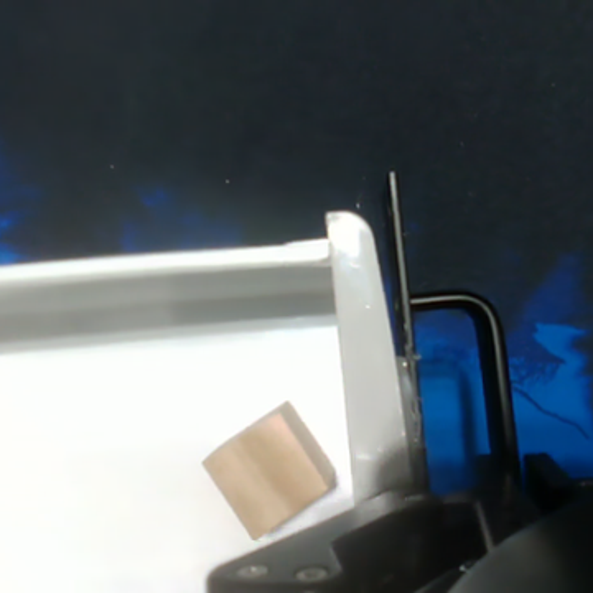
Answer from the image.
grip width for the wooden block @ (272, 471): 3.3 centimetres
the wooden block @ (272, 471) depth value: 23.7 centimetres
